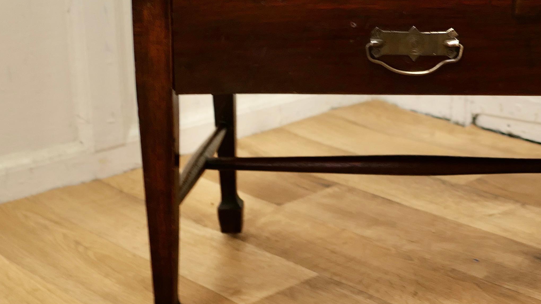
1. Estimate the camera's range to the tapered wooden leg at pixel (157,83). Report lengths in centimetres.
124 centimeters.
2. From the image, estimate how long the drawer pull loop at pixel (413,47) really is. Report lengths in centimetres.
10 centimeters.
